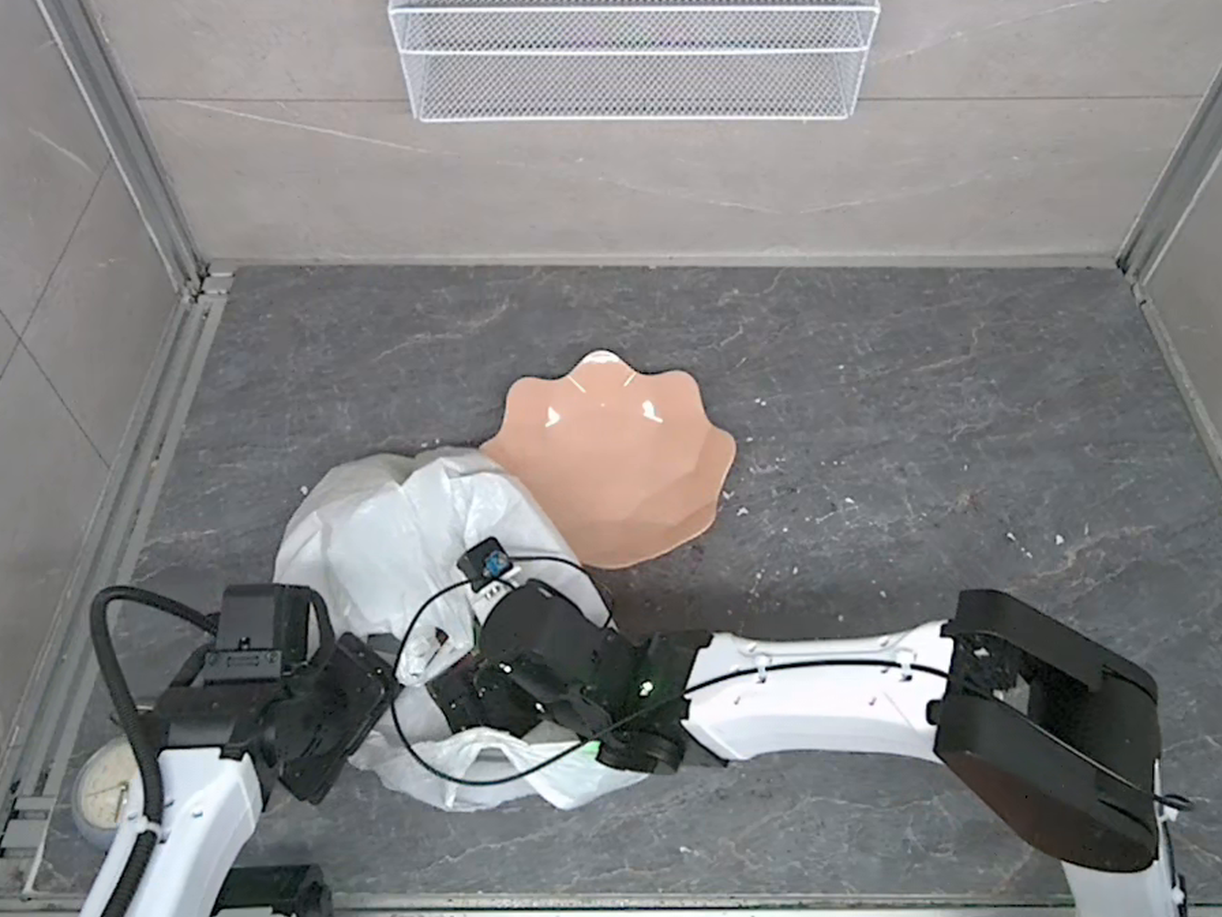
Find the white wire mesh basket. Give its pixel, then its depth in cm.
(760, 40), 89.7 cm
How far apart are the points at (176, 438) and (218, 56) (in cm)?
41.0
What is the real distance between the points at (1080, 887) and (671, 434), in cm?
54.8
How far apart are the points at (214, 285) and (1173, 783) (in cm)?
114.9
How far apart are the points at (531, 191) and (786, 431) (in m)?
0.410
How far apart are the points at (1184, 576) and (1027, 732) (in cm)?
60.7
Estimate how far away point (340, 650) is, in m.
0.770
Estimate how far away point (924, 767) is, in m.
0.854
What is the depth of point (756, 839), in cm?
81.9
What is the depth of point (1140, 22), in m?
1.015
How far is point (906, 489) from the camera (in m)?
1.034
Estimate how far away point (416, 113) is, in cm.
95.9
